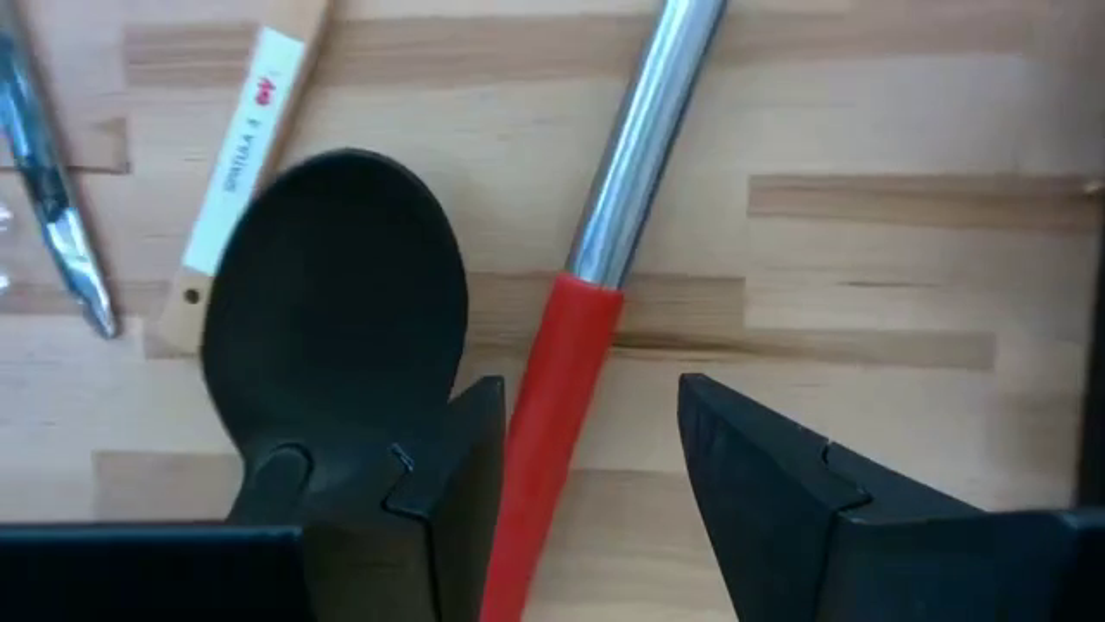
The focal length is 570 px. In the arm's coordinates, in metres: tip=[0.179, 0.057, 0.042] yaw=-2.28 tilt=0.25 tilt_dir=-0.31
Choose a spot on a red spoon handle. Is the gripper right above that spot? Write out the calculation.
Red spoon handle: at (561, 389)
Spot straight below the gripper: (607, 356)
Offset right in the image ≈ -0.012 m
Offset up in the image ≈ -0.008 m
Image right, in the arm's axes = (cos(yaw), sin(yaw)) = (cos(-2.28), sin(-2.28)) = (-0.651, -0.759)
Image up, in the arm's axes = (-sin(yaw), cos(yaw)) = (0.759, -0.651)
Move = offset right × image right + offset up × image up = -0.012 × (-0.651, -0.759) + (-0.008) × (0.759, -0.651) = (0.002, 0.014) m
New position = tip + move = (0.179, 0.057) + (0.002, 0.014) = (0.181, 0.071) m
Length of the move = √(0.002² + 0.014²) = 0.014 m
Lined up (within 0.02 m)? 0.014 < 0.02, so yes
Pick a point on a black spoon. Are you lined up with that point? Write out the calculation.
Black spoon: at (337, 260)
Spot straight below the gripper: (607, 356)
Offset right in the image ≈ -0.067 m
Offset up in the image ≈ 0.026 m
Image right, in the arm's axes = (cos(yaw), sin(yaw)) = (cos(-2.28), sin(-2.28)) = (-0.651, -0.759)
Image up, in the arm's axes = (-sin(yaw), cos(yaw)) = (0.759, -0.651)
Move = offset right × image right + offset up × image up = -0.067 × (-0.651, -0.759) + 0.026 × (0.759, -0.651) = (0.063, 0.034) m
New position = tip + move = (0.179, 0.057) + (0.063, 0.034) = (0.242, 0.091) m
Length of the move = √(0.063² + 0.034²) = 0.072 m
Lined up (within 0.02 m)? 0.072 ≥ 0.02, so no
